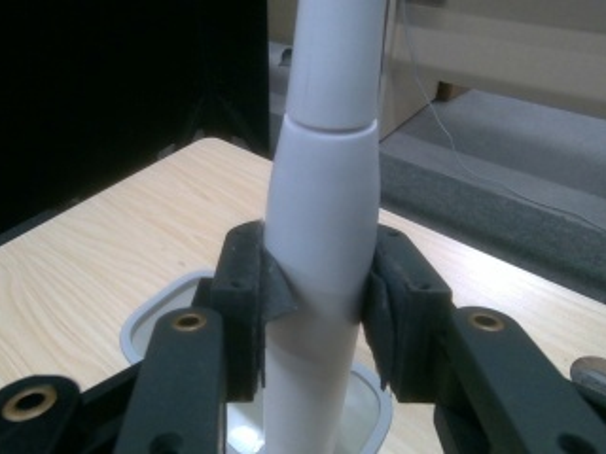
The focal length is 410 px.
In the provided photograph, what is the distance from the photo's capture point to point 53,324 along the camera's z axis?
14.35 inches

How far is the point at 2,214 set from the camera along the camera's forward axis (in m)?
0.796

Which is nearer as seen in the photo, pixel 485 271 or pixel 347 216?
pixel 347 216

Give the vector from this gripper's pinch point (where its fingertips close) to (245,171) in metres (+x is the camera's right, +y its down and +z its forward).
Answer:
(-0.079, -0.082, 0.438)

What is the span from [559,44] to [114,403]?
5.176ft

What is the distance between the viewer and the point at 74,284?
400mm

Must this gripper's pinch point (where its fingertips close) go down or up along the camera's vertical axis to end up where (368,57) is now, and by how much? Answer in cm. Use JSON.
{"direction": "up", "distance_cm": 3.5}

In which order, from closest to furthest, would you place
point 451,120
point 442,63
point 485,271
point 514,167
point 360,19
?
point 360,19 < point 485,271 < point 442,63 < point 514,167 < point 451,120

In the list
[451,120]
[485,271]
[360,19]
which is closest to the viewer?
[360,19]

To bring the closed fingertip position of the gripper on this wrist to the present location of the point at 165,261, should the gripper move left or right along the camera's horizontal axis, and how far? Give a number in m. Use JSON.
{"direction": "left", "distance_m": 0.146}

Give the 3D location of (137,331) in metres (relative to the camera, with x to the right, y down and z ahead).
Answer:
(-0.097, 0.061, 0.234)

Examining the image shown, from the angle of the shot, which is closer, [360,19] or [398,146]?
[360,19]

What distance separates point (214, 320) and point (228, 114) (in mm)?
1425

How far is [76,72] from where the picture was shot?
825mm

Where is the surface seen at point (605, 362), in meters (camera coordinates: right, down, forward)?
(0.243, 0.110, 0.349)

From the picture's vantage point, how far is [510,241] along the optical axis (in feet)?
4.631

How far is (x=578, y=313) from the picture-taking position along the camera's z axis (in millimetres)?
382

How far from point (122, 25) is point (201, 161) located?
0.537m

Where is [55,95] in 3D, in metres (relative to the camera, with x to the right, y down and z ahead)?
(-0.505, -0.270, 0.803)

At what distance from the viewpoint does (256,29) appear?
1.313 metres

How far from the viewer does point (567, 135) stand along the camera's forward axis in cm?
191.3

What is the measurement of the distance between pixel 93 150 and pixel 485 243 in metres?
1.219

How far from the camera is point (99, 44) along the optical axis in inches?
33.30

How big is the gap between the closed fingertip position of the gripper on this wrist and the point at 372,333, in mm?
31

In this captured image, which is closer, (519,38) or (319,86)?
(319,86)

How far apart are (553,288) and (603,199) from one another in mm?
1451

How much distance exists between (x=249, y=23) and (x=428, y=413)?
127.7 cm
